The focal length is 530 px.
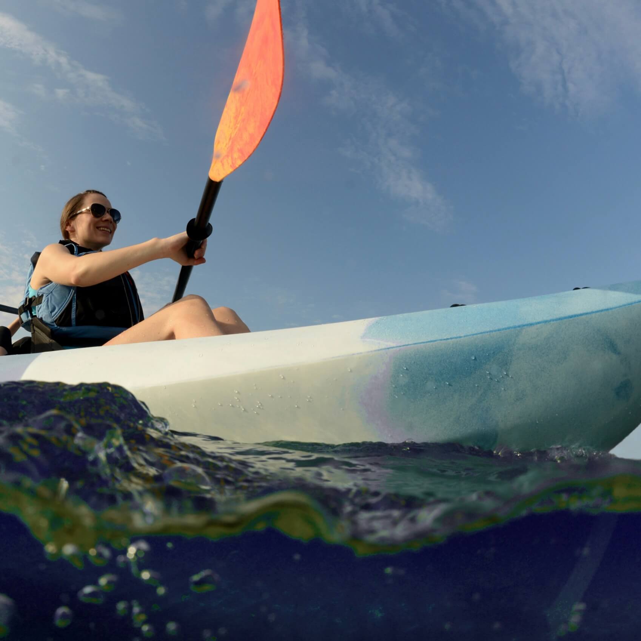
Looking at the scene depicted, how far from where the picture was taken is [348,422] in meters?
1.07

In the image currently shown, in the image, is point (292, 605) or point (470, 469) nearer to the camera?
point (292, 605)

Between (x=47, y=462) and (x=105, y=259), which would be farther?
(x=105, y=259)

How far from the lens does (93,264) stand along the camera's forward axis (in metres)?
1.51

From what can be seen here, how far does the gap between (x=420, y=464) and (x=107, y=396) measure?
649 mm

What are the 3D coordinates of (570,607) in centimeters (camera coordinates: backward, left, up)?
(-84, -40, -46)

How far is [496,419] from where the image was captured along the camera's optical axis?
1.06 metres

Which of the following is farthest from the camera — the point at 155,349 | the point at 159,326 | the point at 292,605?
the point at 159,326

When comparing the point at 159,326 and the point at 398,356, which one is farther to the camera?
the point at 159,326

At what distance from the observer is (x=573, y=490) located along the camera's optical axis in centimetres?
90

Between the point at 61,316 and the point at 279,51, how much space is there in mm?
1050

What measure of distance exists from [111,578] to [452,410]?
0.67 m

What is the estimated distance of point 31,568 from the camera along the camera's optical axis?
779 millimetres

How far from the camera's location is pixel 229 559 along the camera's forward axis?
0.78 metres

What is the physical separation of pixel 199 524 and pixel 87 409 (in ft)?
1.17

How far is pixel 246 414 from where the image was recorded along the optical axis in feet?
3.56

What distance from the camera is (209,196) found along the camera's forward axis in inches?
71.5

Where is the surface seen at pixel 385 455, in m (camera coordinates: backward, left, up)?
(-1.01, -0.12, -0.26)

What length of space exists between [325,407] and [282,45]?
0.95m

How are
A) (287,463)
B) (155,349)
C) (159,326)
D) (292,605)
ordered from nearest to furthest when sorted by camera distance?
(292,605), (287,463), (155,349), (159,326)

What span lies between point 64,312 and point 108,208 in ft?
1.81

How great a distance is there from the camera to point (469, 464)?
1.00 meters

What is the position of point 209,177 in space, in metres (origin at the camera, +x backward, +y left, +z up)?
(-1.84, 0.39, 0.50)
